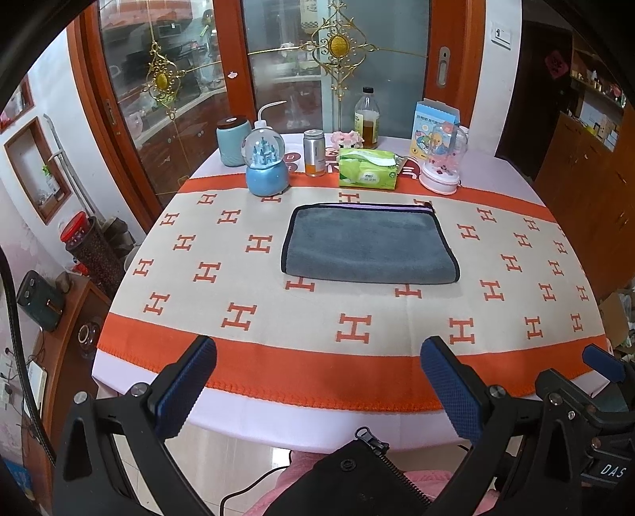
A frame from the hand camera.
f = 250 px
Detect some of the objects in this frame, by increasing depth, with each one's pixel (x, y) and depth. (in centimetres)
- gray folded towel: [378, 243], 42.7 cm
- blue snow globe: [267, 174], 49.5 cm
- green tissue pack: [358, 168], 50.9 cm
- blue cardboard box: [428, 113], 53.1 cm
- teal canister: [231, 131], 56.4 cm
- white squeeze bottle: [367, 112], 59.2 cm

